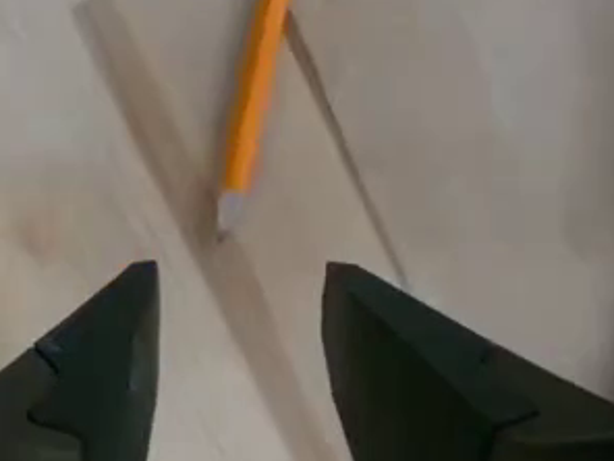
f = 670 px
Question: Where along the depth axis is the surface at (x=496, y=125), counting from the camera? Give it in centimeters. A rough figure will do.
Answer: 17 centimeters

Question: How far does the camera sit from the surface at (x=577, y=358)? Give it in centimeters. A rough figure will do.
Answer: 19 centimeters

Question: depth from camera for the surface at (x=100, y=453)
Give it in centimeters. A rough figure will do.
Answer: 6 centimeters

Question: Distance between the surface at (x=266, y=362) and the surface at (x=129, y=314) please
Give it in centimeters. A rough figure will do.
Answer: 10 centimeters

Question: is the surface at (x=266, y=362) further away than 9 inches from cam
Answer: no

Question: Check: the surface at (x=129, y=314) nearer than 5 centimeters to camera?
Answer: no

